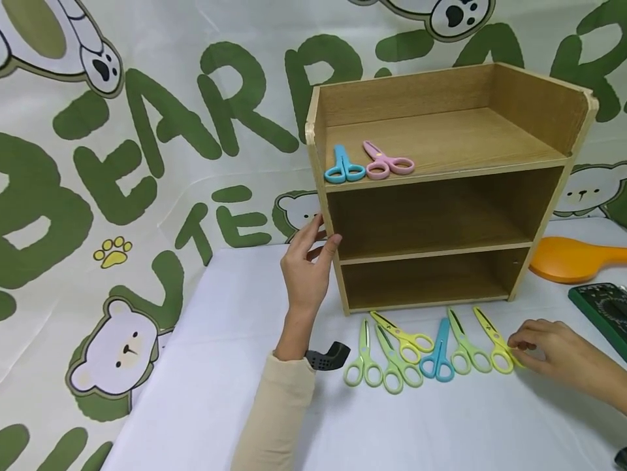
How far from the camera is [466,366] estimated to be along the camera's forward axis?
0.460 metres

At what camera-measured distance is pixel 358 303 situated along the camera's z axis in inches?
22.59

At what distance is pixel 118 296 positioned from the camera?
1.843 feet

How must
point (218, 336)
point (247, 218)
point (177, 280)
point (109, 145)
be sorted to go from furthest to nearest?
point (247, 218)
point (177, 280)
point (218, 336)
point (109, 145)

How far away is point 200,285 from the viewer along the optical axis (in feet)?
2.425

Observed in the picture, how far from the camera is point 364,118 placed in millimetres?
568

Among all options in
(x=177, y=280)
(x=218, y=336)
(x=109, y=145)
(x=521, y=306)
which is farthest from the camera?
(x=177, y=280)

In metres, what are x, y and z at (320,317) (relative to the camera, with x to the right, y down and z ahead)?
(0.015, 0.180, 0.598)

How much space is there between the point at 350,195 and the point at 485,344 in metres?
0.393

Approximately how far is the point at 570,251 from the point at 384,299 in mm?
405

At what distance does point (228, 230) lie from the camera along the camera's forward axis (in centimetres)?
80.8

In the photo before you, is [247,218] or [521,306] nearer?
[521,306]

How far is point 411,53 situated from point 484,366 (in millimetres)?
586

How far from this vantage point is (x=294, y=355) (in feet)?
1.278

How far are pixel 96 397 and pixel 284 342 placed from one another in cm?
30.5

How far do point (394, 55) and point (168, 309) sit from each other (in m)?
0.698

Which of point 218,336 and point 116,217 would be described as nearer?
point 116,217

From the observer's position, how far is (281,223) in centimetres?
76.5

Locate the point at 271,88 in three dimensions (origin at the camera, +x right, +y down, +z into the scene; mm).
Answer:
(-74, -297, 559)

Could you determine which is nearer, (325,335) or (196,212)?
(325,335)

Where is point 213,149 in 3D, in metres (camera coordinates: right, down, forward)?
(-0.208, -0.199, 0.656)

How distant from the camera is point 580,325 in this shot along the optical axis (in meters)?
0.474

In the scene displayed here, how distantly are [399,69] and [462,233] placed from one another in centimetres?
33.5
